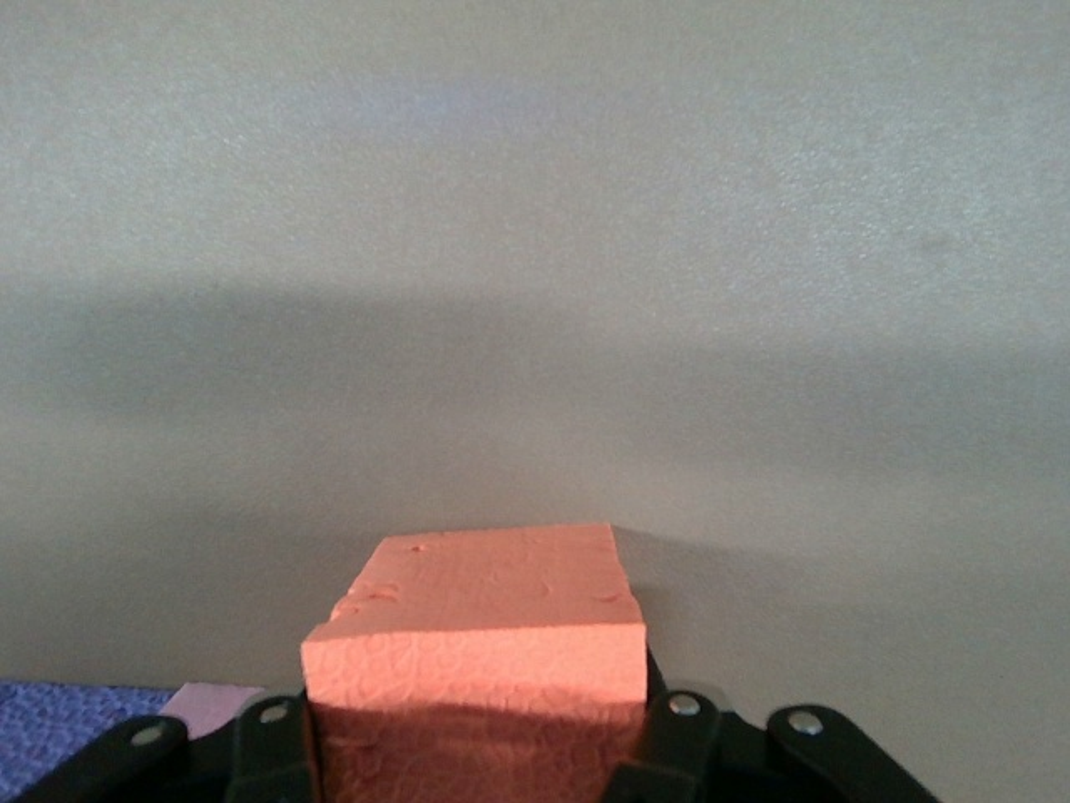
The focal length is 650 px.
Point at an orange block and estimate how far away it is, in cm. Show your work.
Location: (477, 668)
Opposite edges: (303, 664), (644, 664)
Size in pixels = 644 - 303 = 341 px
Actual size: about 5.8 cm
Distance from the camera = focal length * actual size / size in pixels = 650 * 5.8 / 341 = 11.1 cm
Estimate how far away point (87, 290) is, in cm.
16.1
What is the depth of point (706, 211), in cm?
15.2
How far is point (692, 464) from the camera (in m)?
0.164
